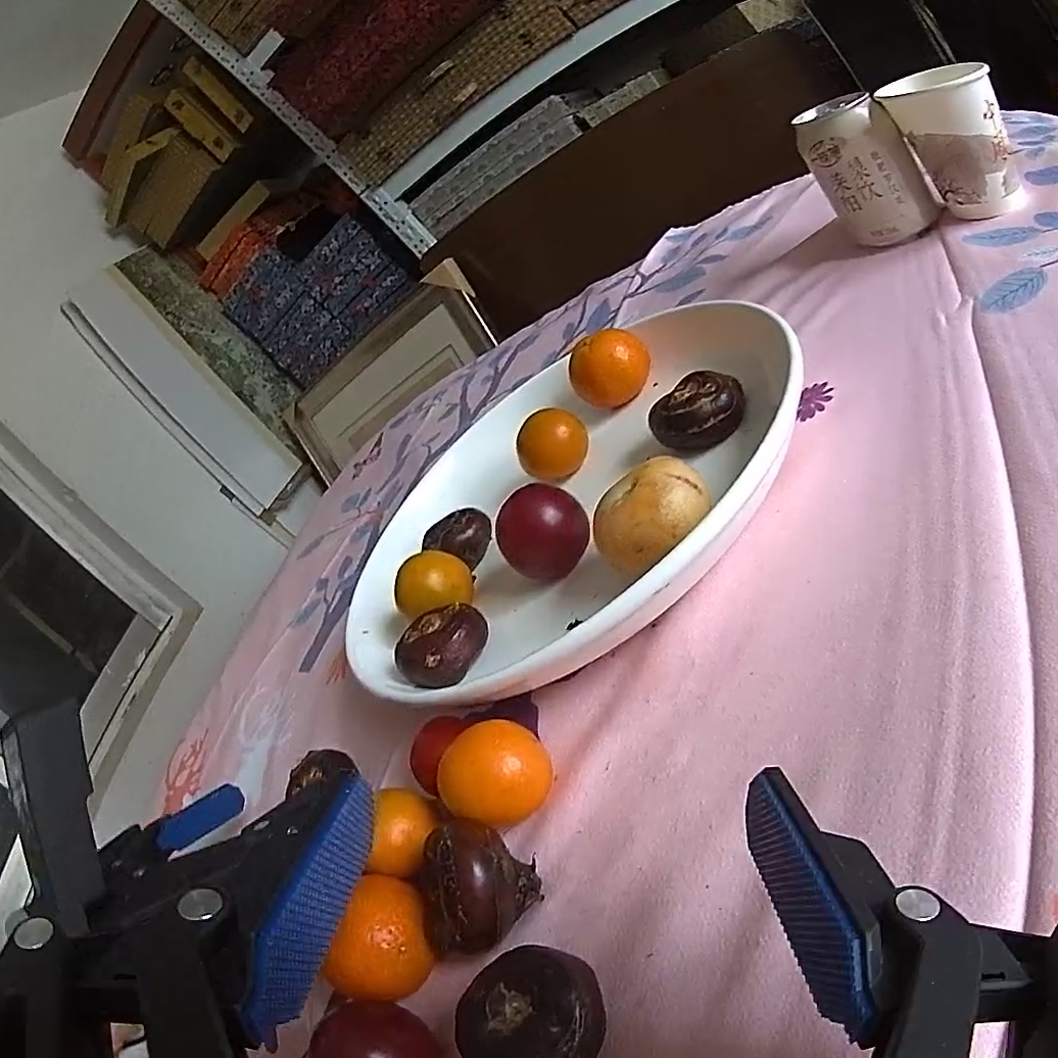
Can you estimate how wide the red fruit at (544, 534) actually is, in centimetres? approx. 3.9 cm
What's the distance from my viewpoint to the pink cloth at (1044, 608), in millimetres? approx. 125 mm
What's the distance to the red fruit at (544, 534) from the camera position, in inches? approx. 9.8 in
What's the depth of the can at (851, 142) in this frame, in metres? approx. 0.243 m
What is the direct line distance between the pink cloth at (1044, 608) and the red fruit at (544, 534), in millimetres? approx. 182 mm
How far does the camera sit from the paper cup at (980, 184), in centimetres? approx. 22.0 cm
